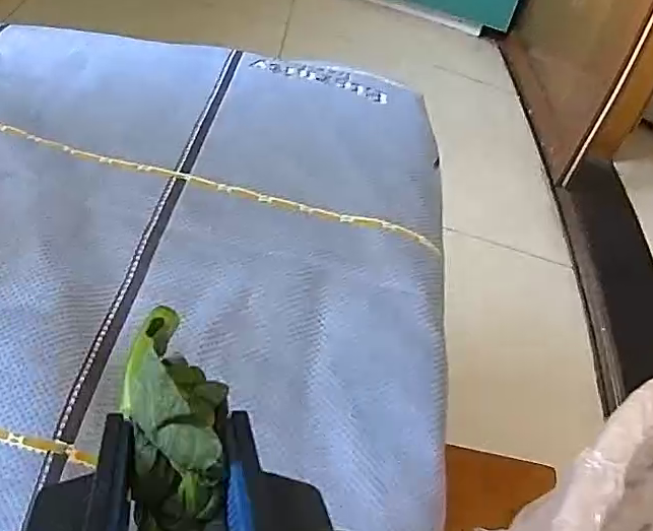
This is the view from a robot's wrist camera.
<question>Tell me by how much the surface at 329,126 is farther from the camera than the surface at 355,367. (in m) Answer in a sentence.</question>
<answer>Subtracting the depth of the surface at 355,367 from that of the surface at 329,126 gives 0.110 meters.</answer>
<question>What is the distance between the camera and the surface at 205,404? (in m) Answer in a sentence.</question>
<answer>The surface at 205,404 lies at roughly 0.115 meters from the camera.</answer>
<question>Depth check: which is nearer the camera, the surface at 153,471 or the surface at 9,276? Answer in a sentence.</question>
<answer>Of the surface at 153,471 and the surface at 9,276, the one in front from the camera's view is the surface at 153,471.</answer>
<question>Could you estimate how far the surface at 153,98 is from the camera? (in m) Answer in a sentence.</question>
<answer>The surface at 153,98 has a depth from the camera of 0.339 meters.</answer>
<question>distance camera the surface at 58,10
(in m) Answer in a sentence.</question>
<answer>The surface at 58,10 appears at a camera distance of 1.201 meters.</answer>
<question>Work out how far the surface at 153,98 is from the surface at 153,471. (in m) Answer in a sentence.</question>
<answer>The straight-line distance between the surface at 153,98 and the surface at 153,471 is 0.277 meters.</answer>
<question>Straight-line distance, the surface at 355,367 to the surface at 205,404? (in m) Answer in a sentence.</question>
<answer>A straight line from the surface at 355,367 to the surface at 205,404 would be 0.137 meters long.</answer>
